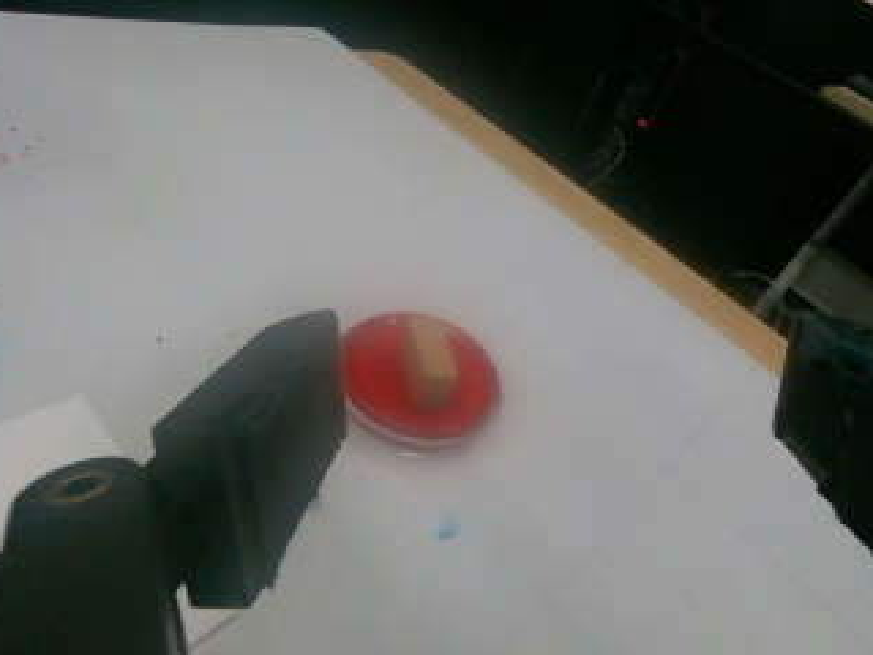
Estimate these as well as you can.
Need depth of the red dish from the camera. I need it in centimetres. Round it.
The camera is 25 centimeters from the red dish.
Longest side of the wooden block — how long in centimetres? Round it.
4 centimeters end to end.
camera to the wooden block distance pls
I need it in centimetres. Round it.
25 centimeters.
